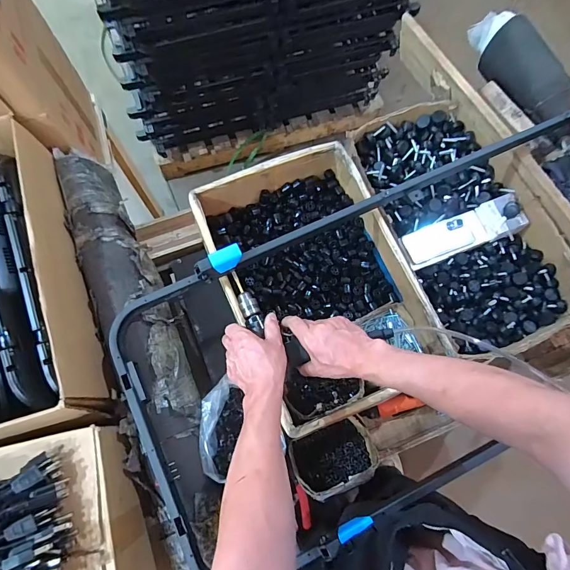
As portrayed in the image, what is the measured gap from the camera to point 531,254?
827mm

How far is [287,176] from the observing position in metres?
0.839

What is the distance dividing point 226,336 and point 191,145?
1.364m

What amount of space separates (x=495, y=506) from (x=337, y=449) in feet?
4.182

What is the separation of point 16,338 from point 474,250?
921mm

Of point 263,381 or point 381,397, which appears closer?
point 263,381

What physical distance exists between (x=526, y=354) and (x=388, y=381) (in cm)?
61.3

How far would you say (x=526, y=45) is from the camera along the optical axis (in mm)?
909

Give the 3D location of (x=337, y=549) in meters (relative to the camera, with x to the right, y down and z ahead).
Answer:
(0.073, 0.370, 0.469)

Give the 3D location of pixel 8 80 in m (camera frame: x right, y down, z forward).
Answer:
(-0.459, -0.335, 0.651)

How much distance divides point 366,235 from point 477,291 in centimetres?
28.1

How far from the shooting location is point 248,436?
46.9cm

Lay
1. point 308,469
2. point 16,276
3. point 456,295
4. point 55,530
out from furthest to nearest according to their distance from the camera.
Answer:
point 456,295 → point 308,469 → point 16,276 → point 55,530

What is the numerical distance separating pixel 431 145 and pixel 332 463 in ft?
2.570

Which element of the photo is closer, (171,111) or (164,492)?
(164,492)

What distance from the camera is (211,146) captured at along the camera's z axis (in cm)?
172.9

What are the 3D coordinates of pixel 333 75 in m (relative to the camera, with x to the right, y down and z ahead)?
(0.241, -1.002, 1.848)

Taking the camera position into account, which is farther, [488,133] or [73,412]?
[488,133]

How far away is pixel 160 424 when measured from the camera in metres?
0.595

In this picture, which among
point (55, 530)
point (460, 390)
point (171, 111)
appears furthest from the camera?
point (171, 111)

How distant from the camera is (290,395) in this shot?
2.448 feet

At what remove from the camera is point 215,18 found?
4.163ft

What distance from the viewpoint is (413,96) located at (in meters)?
2.003
